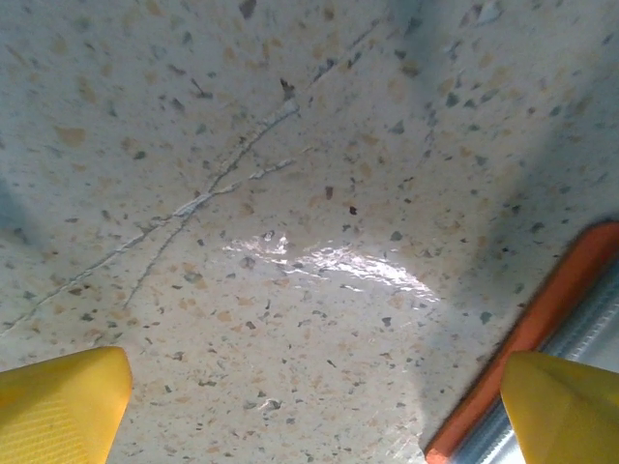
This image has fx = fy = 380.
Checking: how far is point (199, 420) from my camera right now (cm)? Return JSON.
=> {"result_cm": 12}
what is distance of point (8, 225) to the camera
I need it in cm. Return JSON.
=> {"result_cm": 8}
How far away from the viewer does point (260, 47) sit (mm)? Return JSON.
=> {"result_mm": 70}
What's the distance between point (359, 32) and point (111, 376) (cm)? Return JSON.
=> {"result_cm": 9}
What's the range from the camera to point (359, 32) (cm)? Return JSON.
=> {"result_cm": 7}
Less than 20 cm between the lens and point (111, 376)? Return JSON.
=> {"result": true}
